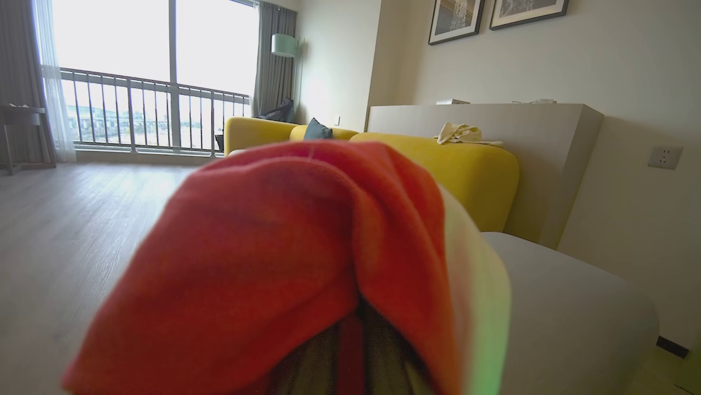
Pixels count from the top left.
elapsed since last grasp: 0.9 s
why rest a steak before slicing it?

So it keeps more of its juices.

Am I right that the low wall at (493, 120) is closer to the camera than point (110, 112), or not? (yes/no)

Yes

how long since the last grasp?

0.9 s

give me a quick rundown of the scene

It's a bright room with a big window, curtains, a floor lamp and a couch backed by a low partition. A bunched-up piece of red fabric fills the foreground, and framed pictures hang on the wall at the top.

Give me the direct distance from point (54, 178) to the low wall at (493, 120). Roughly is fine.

3.1m

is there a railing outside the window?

Yes, a dark railing runs along the outside of the window.

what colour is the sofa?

The sofa is yellow.

